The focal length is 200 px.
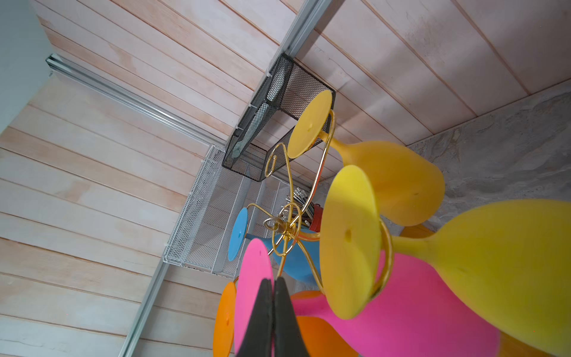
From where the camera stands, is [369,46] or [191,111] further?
[191,111]

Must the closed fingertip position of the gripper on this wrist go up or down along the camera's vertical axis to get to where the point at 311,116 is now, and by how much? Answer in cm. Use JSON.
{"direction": "up", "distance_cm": 10.9}

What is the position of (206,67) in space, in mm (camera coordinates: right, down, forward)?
(-165, -256, 507)

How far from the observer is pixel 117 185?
0.608 meters

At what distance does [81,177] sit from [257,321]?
2.455 feet

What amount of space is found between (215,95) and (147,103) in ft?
0.869

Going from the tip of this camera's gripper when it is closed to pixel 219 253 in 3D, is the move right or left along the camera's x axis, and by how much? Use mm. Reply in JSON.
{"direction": "left", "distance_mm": 145}

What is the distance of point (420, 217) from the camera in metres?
0.223

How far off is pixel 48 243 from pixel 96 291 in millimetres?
169

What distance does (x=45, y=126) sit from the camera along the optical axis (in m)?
0.570

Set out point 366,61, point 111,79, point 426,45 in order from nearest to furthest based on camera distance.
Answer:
point 426,45, point 366,61, point 111,79

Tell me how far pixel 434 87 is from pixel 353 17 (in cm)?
20.7

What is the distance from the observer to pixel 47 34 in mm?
537

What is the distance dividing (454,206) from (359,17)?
355 millimetres

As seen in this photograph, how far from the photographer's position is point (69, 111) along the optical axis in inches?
23.59

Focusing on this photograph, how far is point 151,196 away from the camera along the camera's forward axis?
63.8cm

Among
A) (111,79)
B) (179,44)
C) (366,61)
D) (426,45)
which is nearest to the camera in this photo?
(426,45)

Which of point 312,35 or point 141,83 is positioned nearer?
point 312,35

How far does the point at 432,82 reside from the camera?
38.0 cm

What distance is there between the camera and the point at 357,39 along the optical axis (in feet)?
1.178

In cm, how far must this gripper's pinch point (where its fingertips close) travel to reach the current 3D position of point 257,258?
3.0

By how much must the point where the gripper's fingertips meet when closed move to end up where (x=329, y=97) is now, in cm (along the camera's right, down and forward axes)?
(5.7, -12.1, 9.8)

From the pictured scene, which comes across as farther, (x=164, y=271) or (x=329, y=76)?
(x=164, y=271)

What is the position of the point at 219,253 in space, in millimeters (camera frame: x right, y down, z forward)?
(-145, 205, 558)

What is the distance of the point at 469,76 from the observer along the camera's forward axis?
0.352 metres

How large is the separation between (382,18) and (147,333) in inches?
34.23

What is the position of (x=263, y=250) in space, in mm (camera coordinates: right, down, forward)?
(-5, 41, 115)
